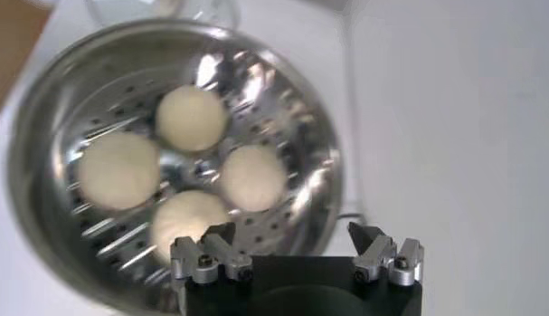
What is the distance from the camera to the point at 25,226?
0.21 meters

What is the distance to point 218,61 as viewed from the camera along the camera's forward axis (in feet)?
1.21

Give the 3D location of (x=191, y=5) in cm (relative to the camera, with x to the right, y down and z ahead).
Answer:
(-17.4, -31.7, 61.8)

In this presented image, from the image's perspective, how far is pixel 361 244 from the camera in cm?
19.2

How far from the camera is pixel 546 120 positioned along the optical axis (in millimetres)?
315

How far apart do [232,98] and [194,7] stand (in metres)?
0.35

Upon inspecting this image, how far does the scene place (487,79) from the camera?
0.39 m

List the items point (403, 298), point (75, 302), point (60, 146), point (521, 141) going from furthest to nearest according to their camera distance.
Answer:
point (75, 302)
point (521, 141)
point (60, 146)
point (403, 298)

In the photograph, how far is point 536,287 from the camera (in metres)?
0.30

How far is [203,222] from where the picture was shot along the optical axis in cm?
28.3

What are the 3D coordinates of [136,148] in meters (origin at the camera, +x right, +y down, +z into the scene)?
(-0.135, -0.009, 0.290)

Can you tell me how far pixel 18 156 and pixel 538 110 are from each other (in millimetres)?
504

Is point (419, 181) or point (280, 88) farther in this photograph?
point (419, 181)

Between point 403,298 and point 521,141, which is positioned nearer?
point 403,298

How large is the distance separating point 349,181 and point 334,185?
0.30m

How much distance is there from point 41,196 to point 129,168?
0.07m

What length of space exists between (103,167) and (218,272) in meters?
0.19

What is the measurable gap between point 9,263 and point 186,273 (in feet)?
1.18

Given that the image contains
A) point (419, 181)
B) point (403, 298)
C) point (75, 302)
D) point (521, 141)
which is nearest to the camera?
point (403, 298)

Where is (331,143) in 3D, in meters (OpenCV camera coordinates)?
(0.063, -0.016, 0.325)

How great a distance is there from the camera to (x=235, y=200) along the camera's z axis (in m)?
0.33

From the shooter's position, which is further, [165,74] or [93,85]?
[165,74]

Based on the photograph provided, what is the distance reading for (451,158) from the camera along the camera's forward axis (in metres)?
0.42
